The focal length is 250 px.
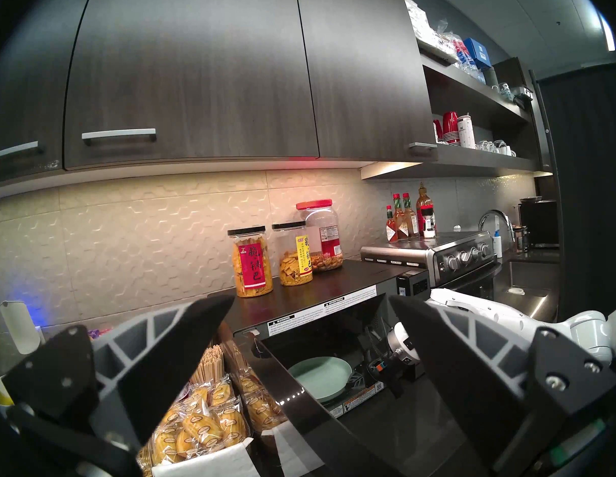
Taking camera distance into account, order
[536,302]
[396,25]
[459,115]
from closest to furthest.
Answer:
[396,25] < [536,302] < [459,115]

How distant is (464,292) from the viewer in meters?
0.659

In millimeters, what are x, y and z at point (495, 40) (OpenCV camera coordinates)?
(1979, -2099, 1980)

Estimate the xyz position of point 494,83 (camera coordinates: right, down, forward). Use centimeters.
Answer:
(110.0, -91.3, 120.5)

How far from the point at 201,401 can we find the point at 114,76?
2.069 feet

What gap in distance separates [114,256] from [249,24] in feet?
2.157

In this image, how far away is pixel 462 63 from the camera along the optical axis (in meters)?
0.985

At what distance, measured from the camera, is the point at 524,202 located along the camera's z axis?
1.664m

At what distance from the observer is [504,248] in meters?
1.757

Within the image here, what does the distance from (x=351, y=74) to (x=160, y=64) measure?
0.428 metres

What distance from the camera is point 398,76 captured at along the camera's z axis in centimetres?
65.1

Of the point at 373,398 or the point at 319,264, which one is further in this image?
the point at 319,264

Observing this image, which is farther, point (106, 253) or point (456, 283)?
point (456, 283)

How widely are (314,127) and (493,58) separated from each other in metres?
2.756

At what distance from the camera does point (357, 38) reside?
1.887 feet

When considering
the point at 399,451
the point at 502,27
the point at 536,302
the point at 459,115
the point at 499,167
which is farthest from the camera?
the point at 502,27

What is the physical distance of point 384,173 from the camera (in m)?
0.938

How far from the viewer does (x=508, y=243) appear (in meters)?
1.753

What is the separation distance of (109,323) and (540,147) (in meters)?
2.536

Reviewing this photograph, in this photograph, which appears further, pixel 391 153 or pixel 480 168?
pixel 480 168

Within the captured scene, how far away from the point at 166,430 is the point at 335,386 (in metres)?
0.387

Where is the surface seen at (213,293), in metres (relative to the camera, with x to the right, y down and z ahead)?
(-0.291, 0.168, 0.748)

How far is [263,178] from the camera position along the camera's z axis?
82.7 centimetres
